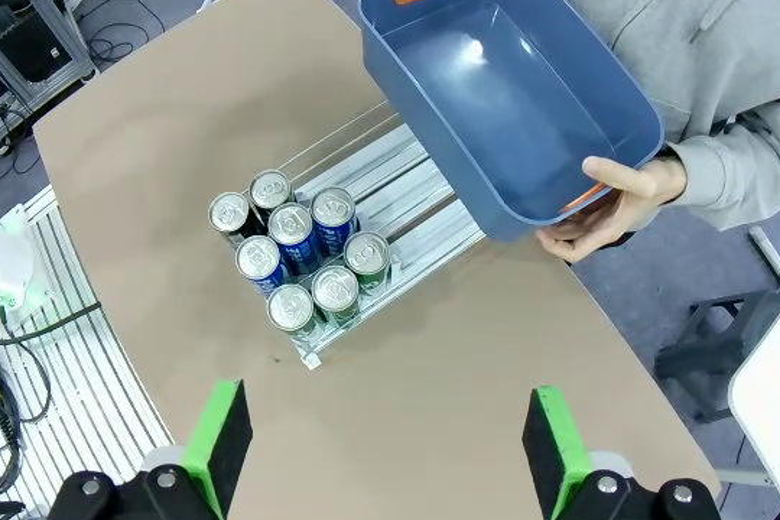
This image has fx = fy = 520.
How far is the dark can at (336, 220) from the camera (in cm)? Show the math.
Real span ≈ 4.8 cm
Opposite edges: (315, 226), (355, 216)
Span in the image = √((355 - 315)² + (226 - 216)²) = 41 px
Depth = focal length · real span / span in the image = 520 · 4.8 / 41 = 60.9 cm
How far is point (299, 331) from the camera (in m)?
0.559
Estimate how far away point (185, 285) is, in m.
0.715
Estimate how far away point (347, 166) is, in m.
0.761
